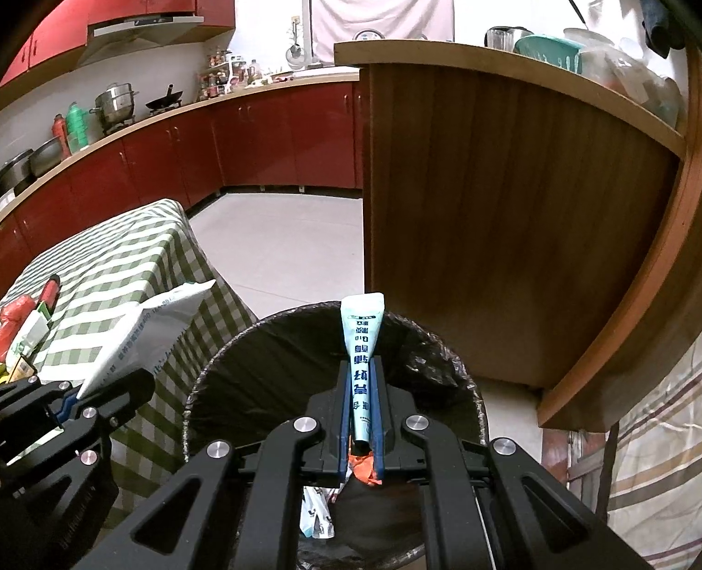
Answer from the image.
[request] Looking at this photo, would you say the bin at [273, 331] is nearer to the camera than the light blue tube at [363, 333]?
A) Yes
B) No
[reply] B)
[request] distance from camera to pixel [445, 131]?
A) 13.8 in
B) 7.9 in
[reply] A)
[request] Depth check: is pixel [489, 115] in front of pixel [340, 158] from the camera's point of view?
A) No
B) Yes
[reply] B)
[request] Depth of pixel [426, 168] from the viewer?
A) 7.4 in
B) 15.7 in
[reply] B)
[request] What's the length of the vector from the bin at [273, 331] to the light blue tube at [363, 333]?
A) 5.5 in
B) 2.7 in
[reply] A)
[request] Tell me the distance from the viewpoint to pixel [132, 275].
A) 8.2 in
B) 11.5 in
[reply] A)
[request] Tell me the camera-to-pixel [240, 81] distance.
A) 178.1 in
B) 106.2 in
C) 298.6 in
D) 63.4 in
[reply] D)
